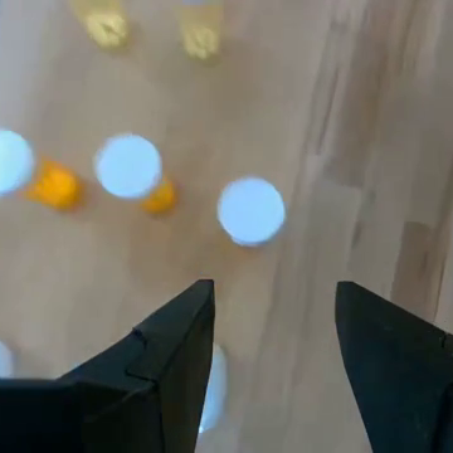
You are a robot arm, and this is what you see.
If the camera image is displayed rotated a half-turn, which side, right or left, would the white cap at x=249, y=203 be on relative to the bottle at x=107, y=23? left
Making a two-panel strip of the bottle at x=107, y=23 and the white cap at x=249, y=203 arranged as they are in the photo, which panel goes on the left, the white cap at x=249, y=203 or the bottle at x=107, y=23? the bottle
